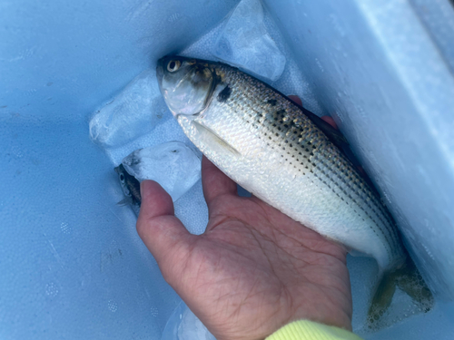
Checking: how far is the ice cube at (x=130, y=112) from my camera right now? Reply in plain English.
Around 23 cm.
